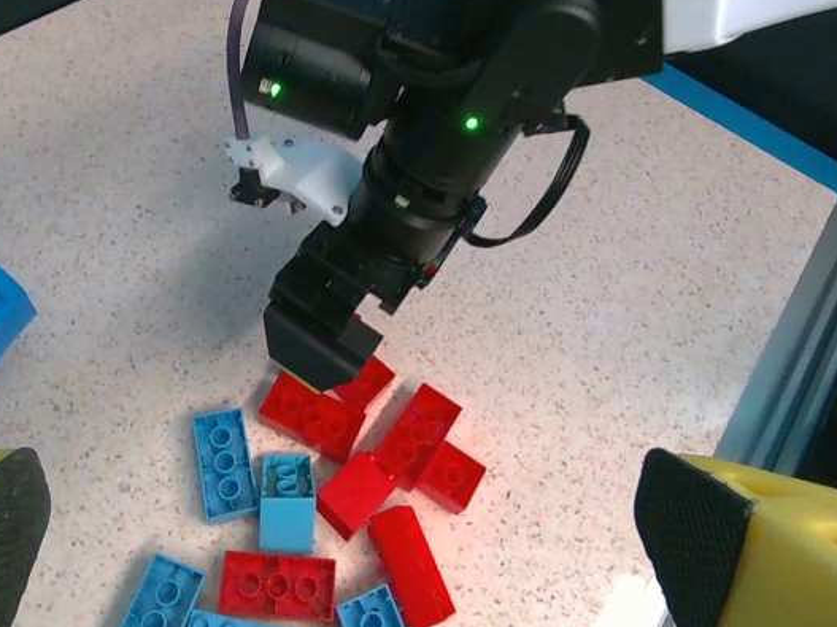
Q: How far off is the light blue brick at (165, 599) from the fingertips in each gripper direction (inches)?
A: The TCP reaches the light blue brick at (165, 599) after a tool-frame translation of 3.8 inches to the left, 9.7 inches down and 5.7 inches forward.
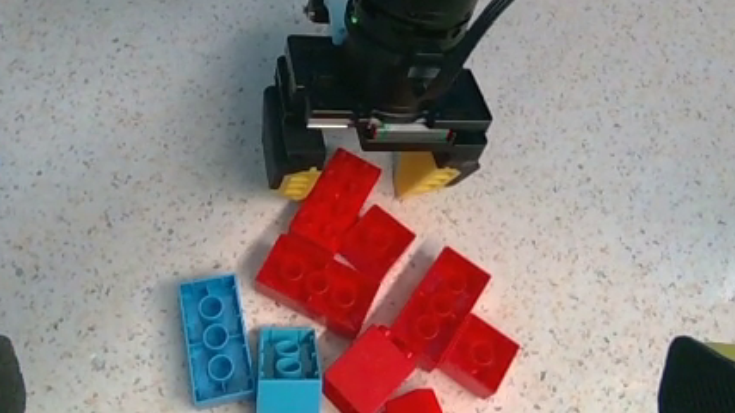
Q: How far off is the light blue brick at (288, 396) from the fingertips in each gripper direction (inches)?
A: The TCP reaches the light blue brick at (288, 396) after a tool-frame translation of 1.0 inches to the left, 7.6 inches down and 6.5 inches forward.
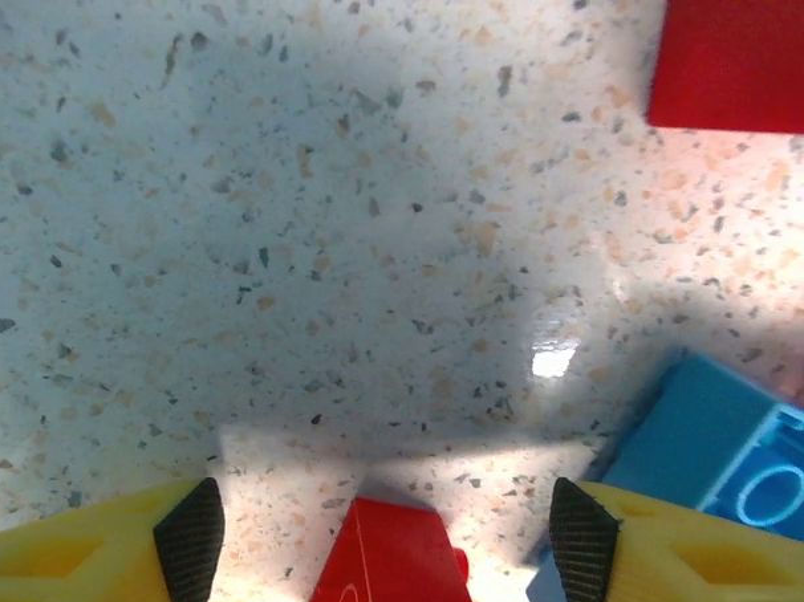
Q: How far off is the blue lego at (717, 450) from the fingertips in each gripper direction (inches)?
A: The TCP reaches the blue lego at (717, 450) after a tool-frame translation of 2.2 inches to the right, 0.6 inches up and 0.0 inches back.
